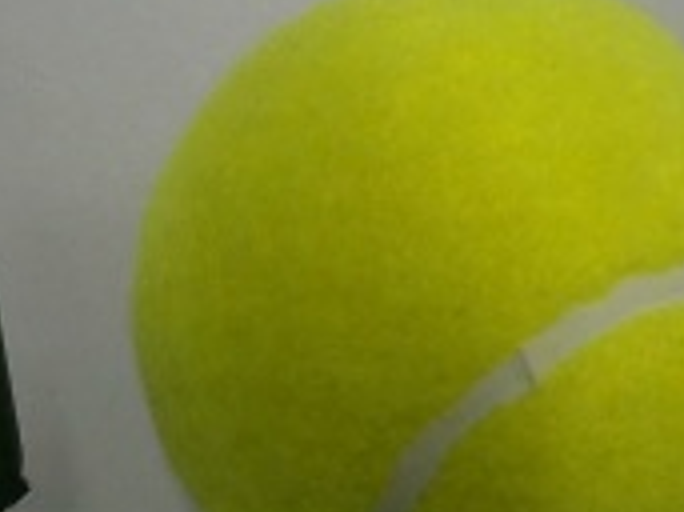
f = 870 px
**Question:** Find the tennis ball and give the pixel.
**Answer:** column 466, row 302

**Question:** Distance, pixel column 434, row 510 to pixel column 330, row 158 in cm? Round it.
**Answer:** 3 centimeters

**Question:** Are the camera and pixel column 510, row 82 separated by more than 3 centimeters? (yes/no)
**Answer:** yes

